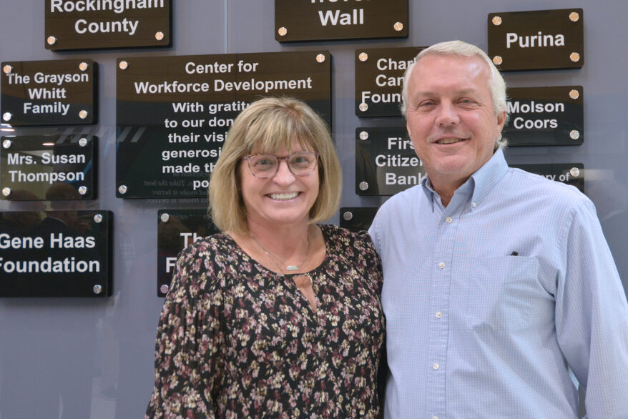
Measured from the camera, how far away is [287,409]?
1200 millimetres

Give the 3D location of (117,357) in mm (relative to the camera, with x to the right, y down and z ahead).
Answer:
(-540, 408, 1730)

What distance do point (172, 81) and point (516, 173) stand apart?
950 millimetres

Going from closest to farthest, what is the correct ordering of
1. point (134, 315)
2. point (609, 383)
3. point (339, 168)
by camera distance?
point (609, 383) → point (339, 168) → point (134, 315)

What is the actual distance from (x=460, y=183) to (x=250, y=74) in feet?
2.24

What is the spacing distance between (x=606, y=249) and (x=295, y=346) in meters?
0.63

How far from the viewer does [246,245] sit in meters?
1.34

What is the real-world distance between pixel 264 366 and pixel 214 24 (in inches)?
38.8

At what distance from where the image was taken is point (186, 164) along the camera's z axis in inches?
67.8

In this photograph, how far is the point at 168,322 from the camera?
3.85 ft

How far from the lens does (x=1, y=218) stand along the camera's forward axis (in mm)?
1766

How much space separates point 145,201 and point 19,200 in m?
0.36

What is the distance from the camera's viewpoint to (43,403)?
5.74ft

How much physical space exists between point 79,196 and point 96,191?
0.05 metres

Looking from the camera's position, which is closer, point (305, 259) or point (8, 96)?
point (305, 259)

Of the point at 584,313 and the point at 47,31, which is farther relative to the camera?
the point at 47,31

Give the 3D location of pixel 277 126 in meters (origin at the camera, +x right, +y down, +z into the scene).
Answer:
(-0.08, -0.17, 1.30)

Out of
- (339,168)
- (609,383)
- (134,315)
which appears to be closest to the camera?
(609,383)

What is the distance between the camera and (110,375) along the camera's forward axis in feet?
5.67

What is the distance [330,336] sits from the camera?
1.25 m

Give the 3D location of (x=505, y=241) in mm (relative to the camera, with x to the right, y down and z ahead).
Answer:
(379, 63, 1251)

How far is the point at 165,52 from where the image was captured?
176 centimetres
